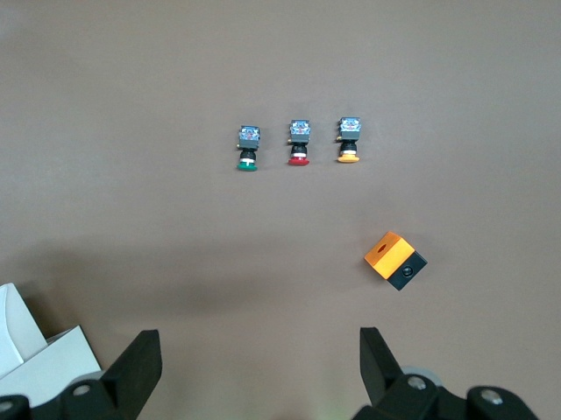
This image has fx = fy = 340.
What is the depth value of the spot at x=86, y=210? The spot at x=86, y=210 lies at roughly 26.1 inches from the camera.
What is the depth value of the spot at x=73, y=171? The spot at x=73, y=171 lies at roughly 25.8 inches from the camera.
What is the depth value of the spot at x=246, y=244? The spot at x=246, y=244 lies at roughly 26.1 inches from the camera.
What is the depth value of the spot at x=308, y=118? The spot at x=308, y=118 lies at roughly 25.0 inches from the camera.
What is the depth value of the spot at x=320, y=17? The spot at x=320, y=17 lies at roughly 24.2 inches from the camera.
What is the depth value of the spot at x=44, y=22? The spot at x=44, y=22 lies at roughly 24.6 inches from the camera.
